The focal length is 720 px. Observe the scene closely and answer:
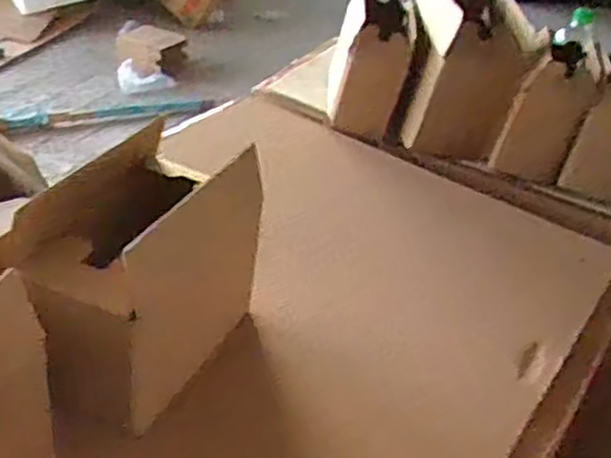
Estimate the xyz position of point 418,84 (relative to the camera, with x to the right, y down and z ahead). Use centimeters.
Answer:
(18.0, -23.2, 118.5)

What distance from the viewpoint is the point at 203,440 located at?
2.304 ft

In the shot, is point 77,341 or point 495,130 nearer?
point 77,341

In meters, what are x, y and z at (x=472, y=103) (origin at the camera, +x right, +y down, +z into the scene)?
(0.259, -0.196, 1.157)

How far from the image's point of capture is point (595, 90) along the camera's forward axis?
1.09 m

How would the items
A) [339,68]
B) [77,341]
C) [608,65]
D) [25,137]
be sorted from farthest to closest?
[25,137] > [339,68] > [608,65] > [77,341]

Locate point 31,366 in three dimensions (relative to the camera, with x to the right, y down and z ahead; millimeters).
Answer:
(-218, 109, 560)

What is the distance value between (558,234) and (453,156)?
218 mm

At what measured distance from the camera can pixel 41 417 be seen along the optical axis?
1.908 feet

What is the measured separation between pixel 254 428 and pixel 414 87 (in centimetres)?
68.3

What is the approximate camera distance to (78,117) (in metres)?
2.71

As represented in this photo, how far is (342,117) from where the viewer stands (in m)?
1.24

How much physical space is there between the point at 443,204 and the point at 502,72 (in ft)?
0.74

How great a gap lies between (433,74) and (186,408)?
0.69 meters

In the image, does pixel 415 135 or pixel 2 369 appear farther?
pixel 415 135

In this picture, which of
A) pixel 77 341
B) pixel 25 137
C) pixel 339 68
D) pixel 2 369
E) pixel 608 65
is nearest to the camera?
pixel 2 369

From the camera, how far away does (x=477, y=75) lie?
3.700 feet

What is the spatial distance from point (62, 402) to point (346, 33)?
85.1 cm

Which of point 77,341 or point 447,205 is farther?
point 447,205

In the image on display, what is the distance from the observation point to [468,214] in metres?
1.19

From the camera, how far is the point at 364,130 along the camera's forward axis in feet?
4.07

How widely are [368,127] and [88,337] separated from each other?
27.03 inches

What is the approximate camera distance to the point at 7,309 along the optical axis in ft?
1.72
